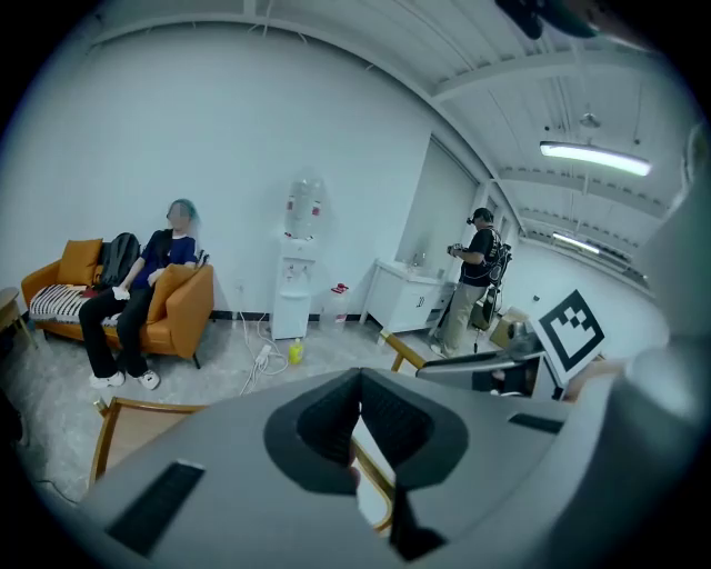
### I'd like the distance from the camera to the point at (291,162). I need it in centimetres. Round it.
111

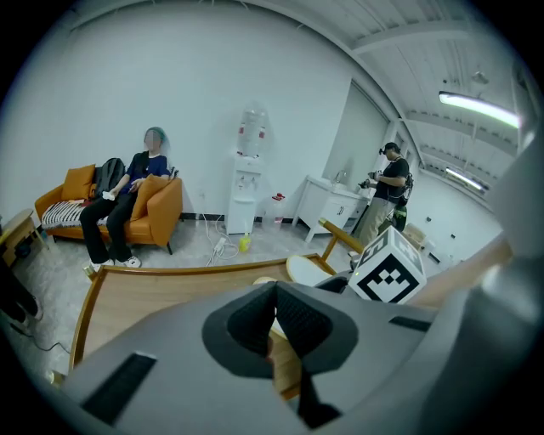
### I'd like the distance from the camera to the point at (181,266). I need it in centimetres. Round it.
91

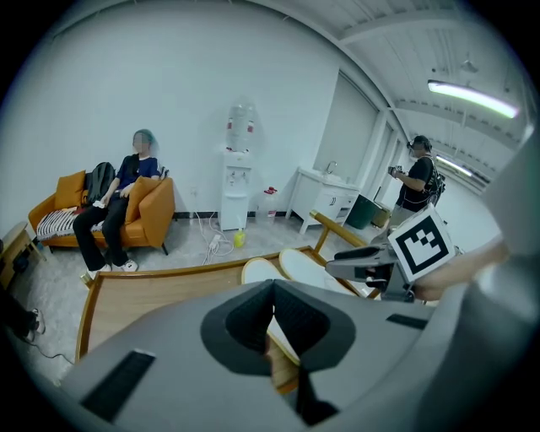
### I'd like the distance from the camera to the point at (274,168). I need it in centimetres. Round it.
154

